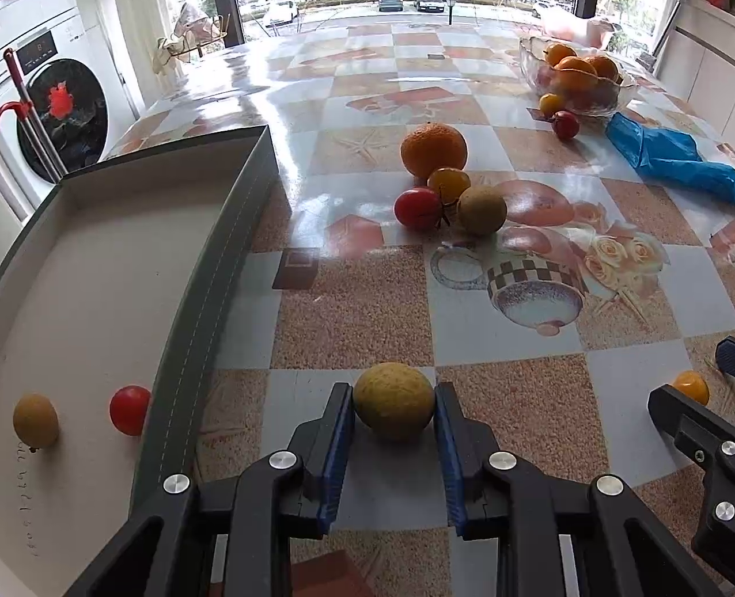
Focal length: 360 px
Question: The spot at pixel (654,426) and the grey tray located at (230,253): distance, in inches? Reply in plain English.
Answer: Estimated: 8.0 in.

Question: What's the distance to the spot at pixel (237,46) from the camera position, in inches? Reply in plain English.
Answer: Around 18.9 in.

Question: what is distance of the spot at pixel (491,147) to the camera
I need it in inches. Reply in plain English.
Answer: 8.7 in, roughly.

Question: Who's farther from the camera here, the yellow-green fruit located at (393,398) or the grey tray located at (230,253)? Reply in plain English.
Answer: I'd go with the grey tray.

Question: Order the spot at pixel (339,554) and the spot at pixel (230,83) by distance to the camera: which is closest? Reply in plain English.
Answer: Going with the spot at pixel (339,554).

Question: Is the spot at pixel (503,485) or is the spot at pixel (654,426) the farther one from the camera? Reply in plain English.
Answer: I'd go with the spot at pixel (654,426).

Question: Estimate depth: the spot at pixel (361,31). I need it in inches. Reply in plain English.
Answer: Roughly 17.4 in from the viewpoint.

